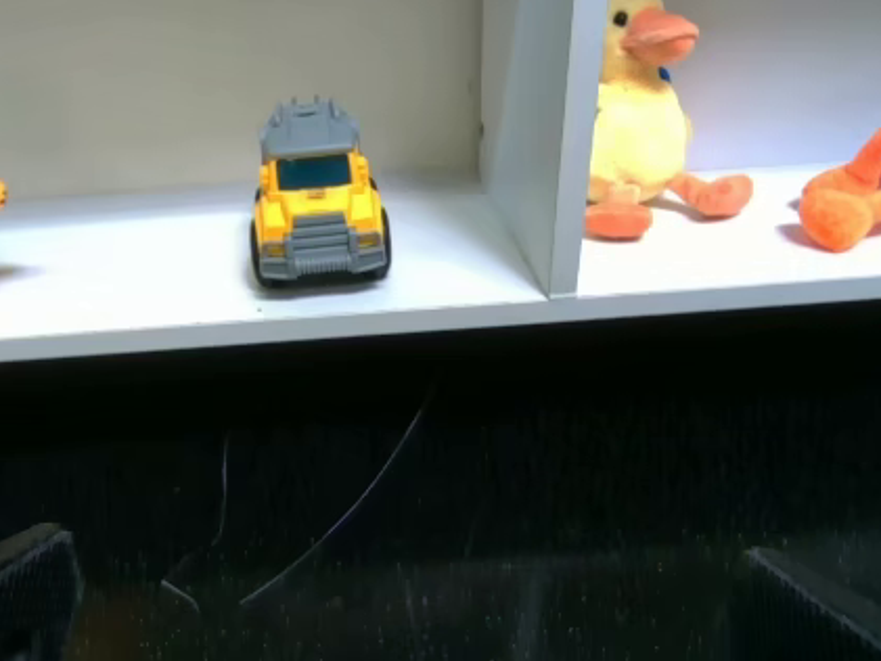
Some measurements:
To centre the yellow duck in a zoomed-in view, which direction should the view window pan, right or left?
Answer:
right
If a divider were set up midway between the yellow truck and the yellow duck, which compartment would the yellow truck end up in, from the camera's view: left or right?
Answer:
left
